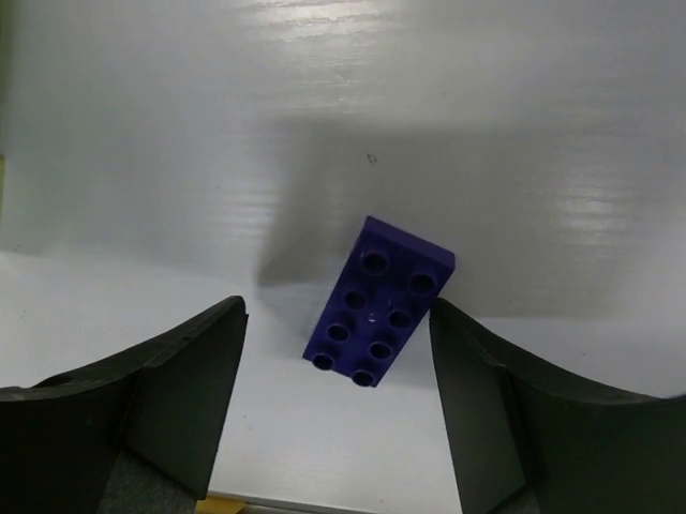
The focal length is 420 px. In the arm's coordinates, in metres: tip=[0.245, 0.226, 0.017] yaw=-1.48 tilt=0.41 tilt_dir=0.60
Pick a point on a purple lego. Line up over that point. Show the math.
Purple lego: at (381, 303)
Spot straight below the gripper: (335, 308)
Gap right in the image ≈ 0.017 m
Gap up in the image ≈ 0.009 m
Image right, in the arm's axes = (cos(yaw), sin(yaw)) = (cos(-1.48), sin(-1.48)) = (0.091, -0.996)
Image up, in the arm's axes = (-sin(yaw), cos(yaw)) = (0.996, 0.091)
Move = gap right × image right + gap up × image up = 0.017 × (0.091, -0.996) + 0.009 × (0.996, 0.091) = (0.011, -0.016) m
Target = tip + move = (0.245, 0.226) + (0.011, -0.016) = (0.256, 0.210) m
Length of the move = √(0.011² + (-0.016)²) = 0.019 m
Lined up before moving (within 0.02 m)? 0.019 < 0.02, so yes
